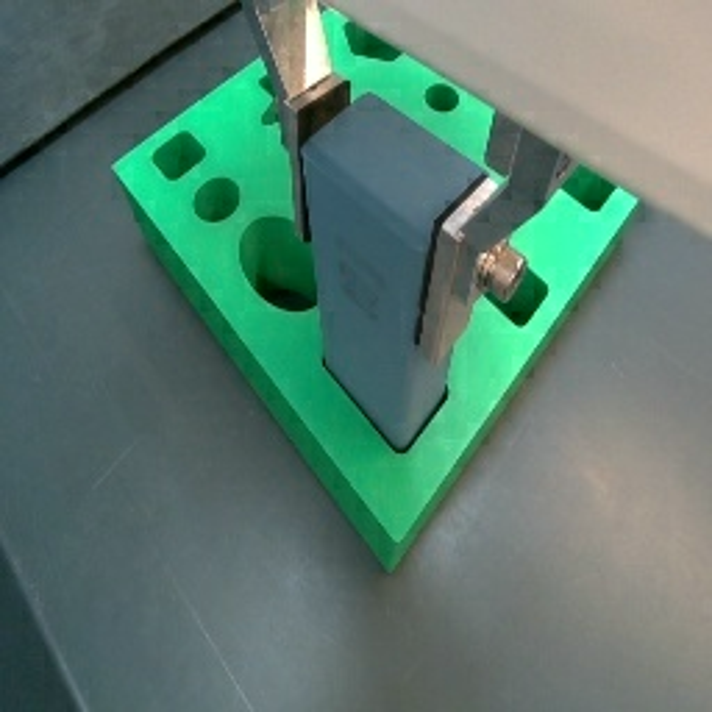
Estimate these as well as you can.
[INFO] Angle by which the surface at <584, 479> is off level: 0 degrees
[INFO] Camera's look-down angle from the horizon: 59 degrees
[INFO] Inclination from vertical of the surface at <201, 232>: 88 degrees
